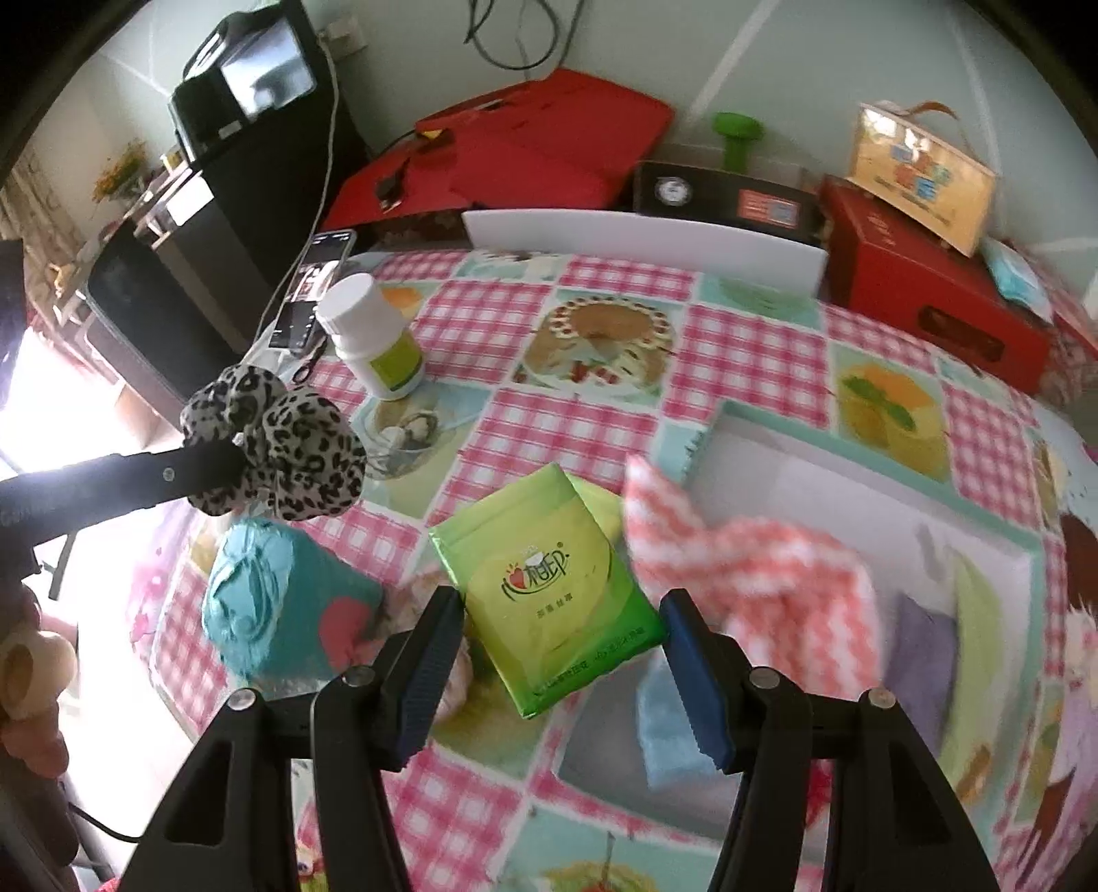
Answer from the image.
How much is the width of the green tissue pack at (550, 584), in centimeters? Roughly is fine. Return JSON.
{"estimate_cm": 4}
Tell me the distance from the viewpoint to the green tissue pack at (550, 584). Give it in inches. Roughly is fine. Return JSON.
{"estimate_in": 4}
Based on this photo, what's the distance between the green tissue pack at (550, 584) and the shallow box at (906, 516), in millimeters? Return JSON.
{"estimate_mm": 255}
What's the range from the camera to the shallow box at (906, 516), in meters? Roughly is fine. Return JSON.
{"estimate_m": 0.21}
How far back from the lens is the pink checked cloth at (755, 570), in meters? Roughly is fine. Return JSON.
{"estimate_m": 0.17}
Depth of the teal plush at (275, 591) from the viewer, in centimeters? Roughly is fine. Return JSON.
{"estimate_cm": 17}
